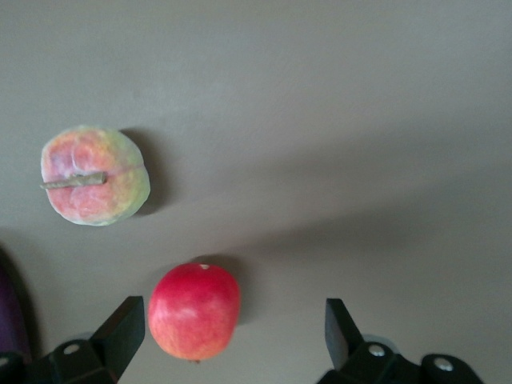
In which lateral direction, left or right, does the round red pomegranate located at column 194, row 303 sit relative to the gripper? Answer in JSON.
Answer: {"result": "left"}
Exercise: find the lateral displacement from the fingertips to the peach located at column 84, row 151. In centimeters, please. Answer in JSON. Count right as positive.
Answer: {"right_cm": -11.0}
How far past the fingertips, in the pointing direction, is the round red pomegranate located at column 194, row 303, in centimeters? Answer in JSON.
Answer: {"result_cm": 6.7}
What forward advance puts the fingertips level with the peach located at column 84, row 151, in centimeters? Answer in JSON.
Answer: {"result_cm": 6.1}
